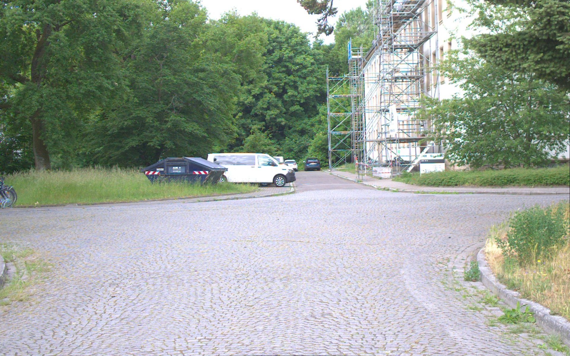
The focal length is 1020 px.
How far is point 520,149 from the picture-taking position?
45.4 m

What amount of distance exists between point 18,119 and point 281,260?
5013 cm

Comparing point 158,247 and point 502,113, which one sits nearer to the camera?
point 158,247

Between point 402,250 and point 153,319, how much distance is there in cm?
736

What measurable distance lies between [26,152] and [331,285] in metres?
61.3

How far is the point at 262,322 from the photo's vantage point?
32.2 ft

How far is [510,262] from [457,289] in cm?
174

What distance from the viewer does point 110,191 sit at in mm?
41147

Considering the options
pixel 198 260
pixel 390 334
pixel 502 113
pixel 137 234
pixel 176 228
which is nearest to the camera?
pixel 390 334

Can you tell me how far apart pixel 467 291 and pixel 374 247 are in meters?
5.62

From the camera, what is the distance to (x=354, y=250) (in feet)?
55.6

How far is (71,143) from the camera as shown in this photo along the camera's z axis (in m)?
59.4

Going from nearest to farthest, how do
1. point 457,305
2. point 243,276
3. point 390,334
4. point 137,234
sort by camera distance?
point 390,334 → point 457,305 → point 243,276 → point 137,234

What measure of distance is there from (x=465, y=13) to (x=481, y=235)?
3610cm

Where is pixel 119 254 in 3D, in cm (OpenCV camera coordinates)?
(-284, 138, 1767)

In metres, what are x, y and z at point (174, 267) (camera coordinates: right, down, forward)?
(-1.63, 1.39, 15.24)

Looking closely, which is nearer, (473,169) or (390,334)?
(390,334)

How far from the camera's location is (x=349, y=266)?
14722 millimetres

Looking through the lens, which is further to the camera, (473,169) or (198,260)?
(473,169)

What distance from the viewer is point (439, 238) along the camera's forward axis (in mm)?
19308

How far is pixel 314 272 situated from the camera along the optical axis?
1400 cm

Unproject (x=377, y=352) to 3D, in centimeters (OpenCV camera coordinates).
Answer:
(77, 144, 828)

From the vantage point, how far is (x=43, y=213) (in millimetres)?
32895
